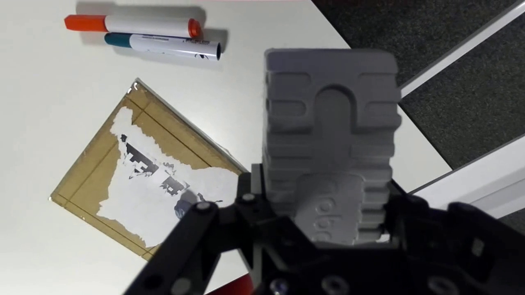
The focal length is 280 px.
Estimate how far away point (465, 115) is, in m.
1.04
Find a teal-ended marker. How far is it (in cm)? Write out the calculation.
Position in the image: (186, 47)
Endpoints: (104, 38), (220, 51)
Apparent size = √((220 − 104)² + (51 − 38)²) = 117 px
True size ≈ 12.4 cm
Distance = focal length × true size ÷ apparent size = 280 × 12.4 ÷ 117 = 29.7 cm
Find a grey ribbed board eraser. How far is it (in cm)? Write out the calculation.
Position in the image: (332, 119)
Endpoints: (263, 144), (393, 148)
Apparent size = √((393 − 263)² + (148 − 144)²) = 130 px
True size ≈ 5.7 cm
Distance = focal length × true size ÷ apparent size = 280 × 5.7 ÷ 130 = 12.3 cm
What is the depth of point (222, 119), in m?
0.34
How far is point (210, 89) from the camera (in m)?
0.32
